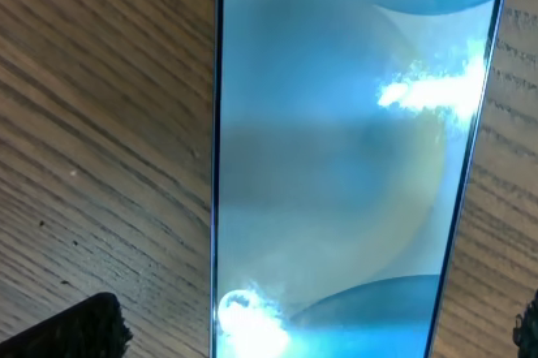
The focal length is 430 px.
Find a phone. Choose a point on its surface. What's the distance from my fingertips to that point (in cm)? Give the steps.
Where the fingertips would meet: pixel (326, 318), depth ≈ 9.5 cm
Phone: pixel (349, 156), depth ≈ 12.3 cm
Forward = object depth − fingertip depth = 12.3 − 9.5 = 2.8 cm
Right of the fingertips ≈ 0.6 cm
Down from the fingertips ≈ -3.7 cm
Distance = √(forward² + right² + down²) = √(2.8² + 0.6² + (-3.7)²) = 4.7 cm
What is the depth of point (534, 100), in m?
0.13
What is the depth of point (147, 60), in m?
0.12
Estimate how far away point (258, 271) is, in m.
0.13
